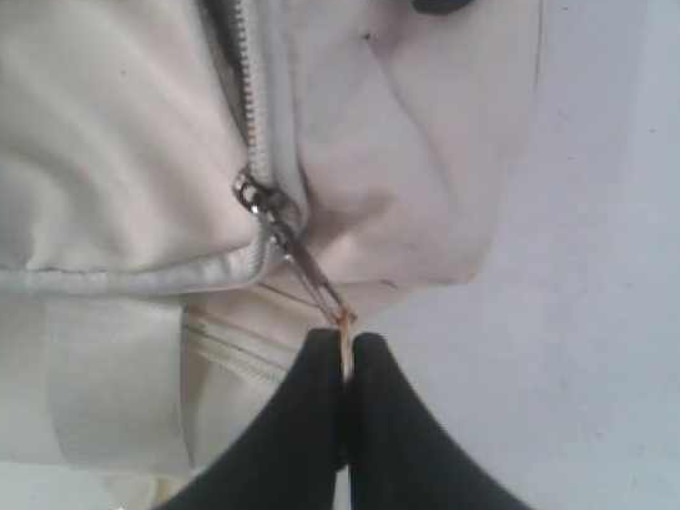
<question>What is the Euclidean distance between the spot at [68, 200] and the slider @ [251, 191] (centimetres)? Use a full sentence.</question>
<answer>distance from the spot at [68, 200] to the slider @ [251, 191] is roughly 4.7 cm</answer>
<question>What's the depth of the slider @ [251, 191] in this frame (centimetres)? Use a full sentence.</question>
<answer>The camera sees the slider @ [251, 191] at a depth of 14.1 cm.</answer>
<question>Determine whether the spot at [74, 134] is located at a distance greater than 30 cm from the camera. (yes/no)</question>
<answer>No</answer>
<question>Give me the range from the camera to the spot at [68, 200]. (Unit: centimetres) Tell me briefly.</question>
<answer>The depth of the spot at [68, 200] is 15.0 cm.</answer>
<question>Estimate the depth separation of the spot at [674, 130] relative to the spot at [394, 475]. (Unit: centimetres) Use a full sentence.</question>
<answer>Measured from the camera, the spot at [674, 130] sits behind the spot at [394, 475] by 19.5 cm.</answer>
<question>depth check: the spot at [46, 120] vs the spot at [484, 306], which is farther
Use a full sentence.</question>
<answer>Checking the spot at [46, 120] against the spot at [484, 306], the farther from the camera turns out to be the spot at [484, 306].</answer>
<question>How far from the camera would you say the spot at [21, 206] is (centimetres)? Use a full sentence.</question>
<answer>The distance between the lens and the spot at [21, 206] is 15.1 cm.</answer>
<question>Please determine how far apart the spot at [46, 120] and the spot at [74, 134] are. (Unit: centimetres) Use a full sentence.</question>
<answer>A string stretched from the spot at [46, 120] to the spot at [74, 134] would measure 0.8 cm.</answer>
